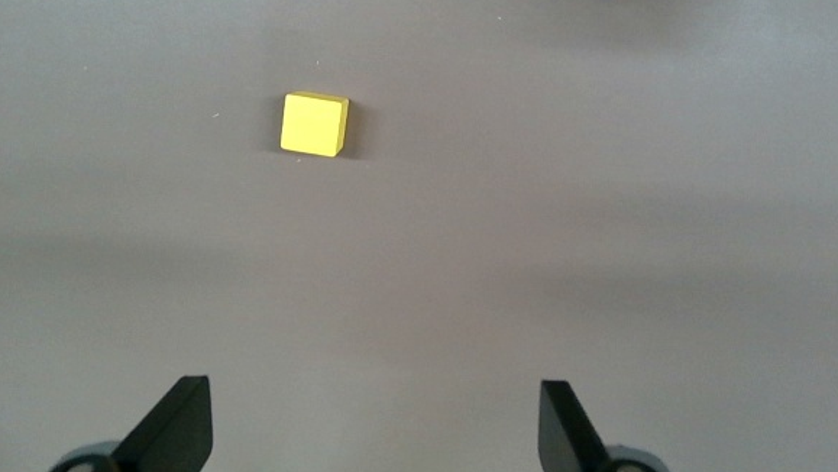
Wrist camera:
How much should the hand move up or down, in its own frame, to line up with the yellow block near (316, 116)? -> 8.6 cm up
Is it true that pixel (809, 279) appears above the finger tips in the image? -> yes
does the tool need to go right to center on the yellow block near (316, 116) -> no
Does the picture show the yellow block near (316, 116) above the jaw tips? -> yes
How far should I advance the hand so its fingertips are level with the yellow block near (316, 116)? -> 34.0 cm
